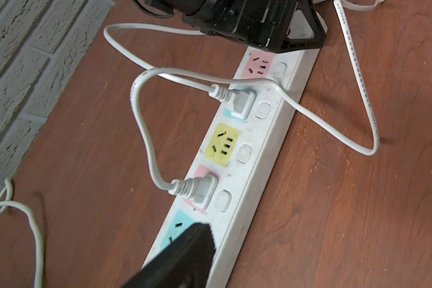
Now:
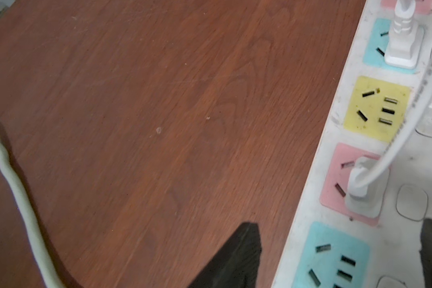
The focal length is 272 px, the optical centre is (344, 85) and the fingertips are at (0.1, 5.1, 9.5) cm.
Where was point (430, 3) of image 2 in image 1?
[265, 74]
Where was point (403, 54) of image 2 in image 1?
[239, 111]
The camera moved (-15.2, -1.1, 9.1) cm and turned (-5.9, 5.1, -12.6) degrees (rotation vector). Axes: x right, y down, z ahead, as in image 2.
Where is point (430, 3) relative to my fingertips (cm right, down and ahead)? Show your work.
Match in image 1: (265, 74)
Lens distortion: small
Without the rotation = (265, 74) rotated by (5.9, -5.1, 12.6) degrees = (245, 25)
Disparity in x = 245 - 430 = -185 px
Pixels from centre = 245 - 344 = -99 px
Depth = (focal length * move right - pixels from centre * move ahead) / disparity = (272 * (-15.2) - (-99) * 9.1) / (-185) = (-4134.4 - (-900.9)) / (-185) = -3233.5 / (-185) = 17.5 cm
Right of the camera ~ 5.6 cm
Down from the camera ~ -4.9 cm
Offset = (right, down, depth) - fingertips = (5.6, -4.9, 17.5) - (0.1, 5.1, 9.5) = (5.5, -10.0, 8.0) cm
Between the fingers? no
